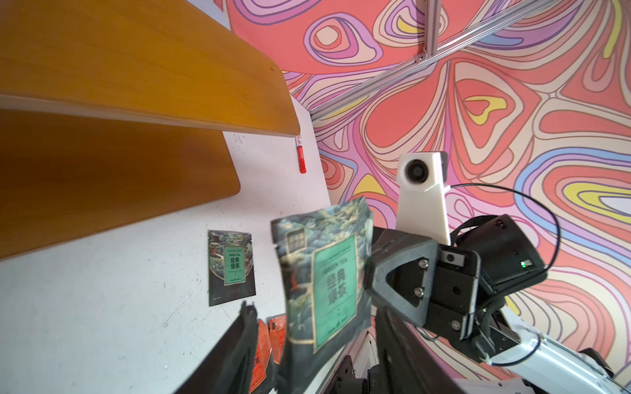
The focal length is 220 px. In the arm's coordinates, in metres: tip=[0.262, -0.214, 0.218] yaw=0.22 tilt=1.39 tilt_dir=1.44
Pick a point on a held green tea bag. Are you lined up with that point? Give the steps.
Held green tea bag: pixel (327, 283)
Spot straight below the gripper: (303, 320)
Offset right in the picture ≈ 0.005 m
Offset up in the picture ≈ 0.015 m
Picture right, in the arm's axes = (cos(yaw), sin(yaw)) = (cos(0.22), sin(0.22)) = (0.976, 0.218)
Picture up, in the arm's axes = (-sin(yaw), cos(yaw)) = (-0.218, 0.976)
Move = offset right × picture right + offset up × picture up = 0.005 × (0.976, 0.218) + 0.015 × (-0.218, 0.976) = (0.002, 0.016) m
Goal = tip + move = (0.262, -0.214) + (0.002, 0.016) = (0.264, -0.198) m
Distance to move = √(0.002² + 0.016²) = 0.016 m
Lined up (within 0.02 m)? 0.016 < 0.02, so yes
